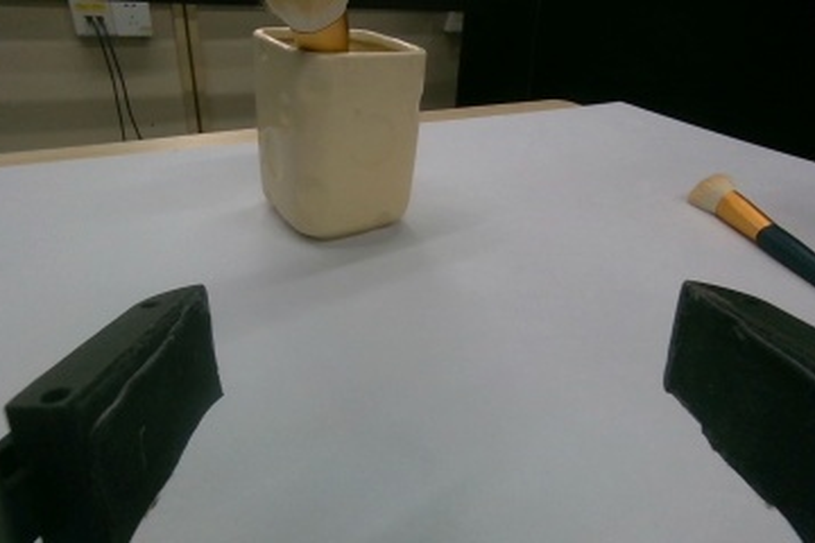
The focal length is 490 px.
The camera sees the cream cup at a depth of 261 millimeters.
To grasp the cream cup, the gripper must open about 96 millimeters.
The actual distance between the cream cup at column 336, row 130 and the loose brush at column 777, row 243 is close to 306 millimeters.
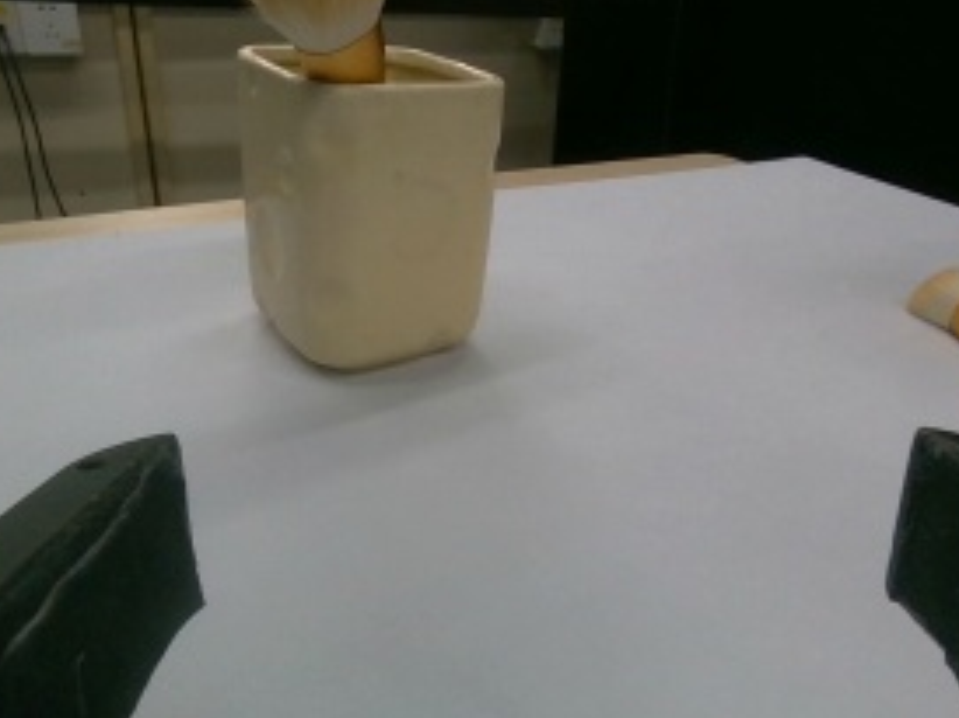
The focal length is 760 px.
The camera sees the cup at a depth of 262 millimeters.
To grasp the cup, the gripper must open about 96 millimeters.
